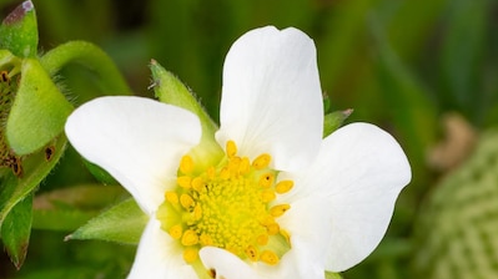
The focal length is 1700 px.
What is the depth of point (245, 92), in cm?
11.4
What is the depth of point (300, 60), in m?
0.113
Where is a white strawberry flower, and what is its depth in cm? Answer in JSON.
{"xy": [242, 212], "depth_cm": 11.7}
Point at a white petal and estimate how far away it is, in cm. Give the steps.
Location: (353, 189)
Endpoints: (336, 270), (366, 123)
Span in the image = sqrt((366 - 336)^2 + (270 - 123)^2) = 150 px
Physical span: about 1.0 cm
Distance from the camera = focal length * physical span / span in the image = 1700 * 1.0 / 150 = 11.3 cm
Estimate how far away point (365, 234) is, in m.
0.113
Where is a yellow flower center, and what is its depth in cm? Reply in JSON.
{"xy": [227, 208], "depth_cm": 11.6}
